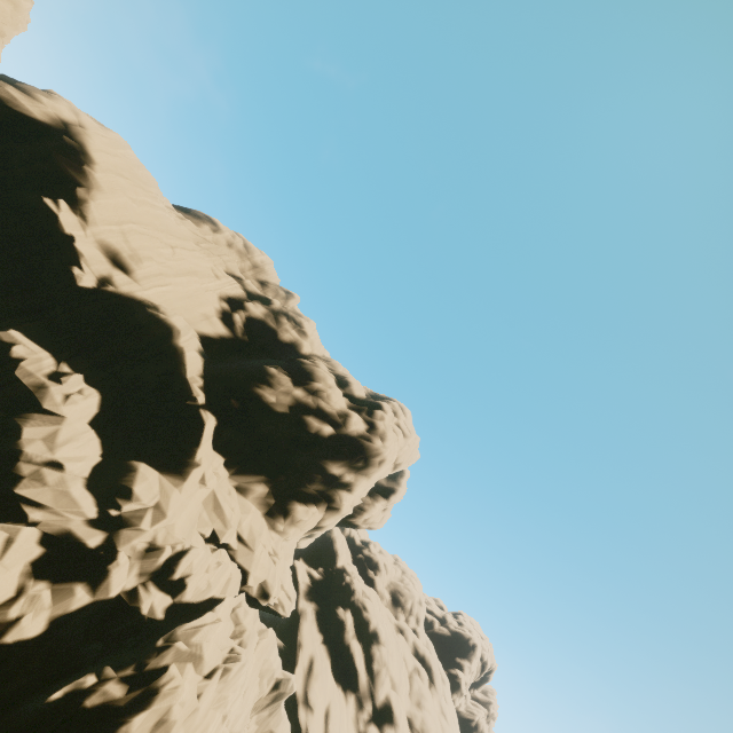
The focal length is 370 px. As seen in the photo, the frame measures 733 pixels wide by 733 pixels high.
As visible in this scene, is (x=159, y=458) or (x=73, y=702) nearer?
(x=73, y=702)

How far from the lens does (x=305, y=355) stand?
32438 mm

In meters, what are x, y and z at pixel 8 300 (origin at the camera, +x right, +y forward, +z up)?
(-17.24, 17.66, 3.17)

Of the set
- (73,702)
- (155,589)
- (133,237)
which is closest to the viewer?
(73,702)

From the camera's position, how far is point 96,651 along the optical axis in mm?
12812

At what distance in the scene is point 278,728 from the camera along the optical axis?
67.0 ft

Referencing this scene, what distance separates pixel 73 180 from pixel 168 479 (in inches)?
716

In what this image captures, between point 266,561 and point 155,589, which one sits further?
point 266,561

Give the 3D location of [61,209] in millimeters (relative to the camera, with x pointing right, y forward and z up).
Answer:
(-16656, 20000, 8594)

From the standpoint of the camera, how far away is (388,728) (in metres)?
31.1

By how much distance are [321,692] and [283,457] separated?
20178mm

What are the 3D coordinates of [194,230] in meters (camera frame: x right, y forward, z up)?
(-15.31, 32.56, 12.06)

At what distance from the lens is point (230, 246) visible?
3822 cm

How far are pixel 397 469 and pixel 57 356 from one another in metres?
24.5

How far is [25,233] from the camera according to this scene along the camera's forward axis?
63.8 ft

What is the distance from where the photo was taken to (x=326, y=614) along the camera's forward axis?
37.6m

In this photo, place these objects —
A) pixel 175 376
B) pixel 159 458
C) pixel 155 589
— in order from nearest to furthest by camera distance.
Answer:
pixel 155 589 < pixel 159 458 < pixel 175 376

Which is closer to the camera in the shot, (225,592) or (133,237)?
(225,592)

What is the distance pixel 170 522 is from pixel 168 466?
119 inches

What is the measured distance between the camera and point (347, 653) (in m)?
34.0

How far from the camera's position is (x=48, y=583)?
1230cm

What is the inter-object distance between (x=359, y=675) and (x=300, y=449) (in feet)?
79.3

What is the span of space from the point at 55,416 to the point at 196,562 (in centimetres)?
872
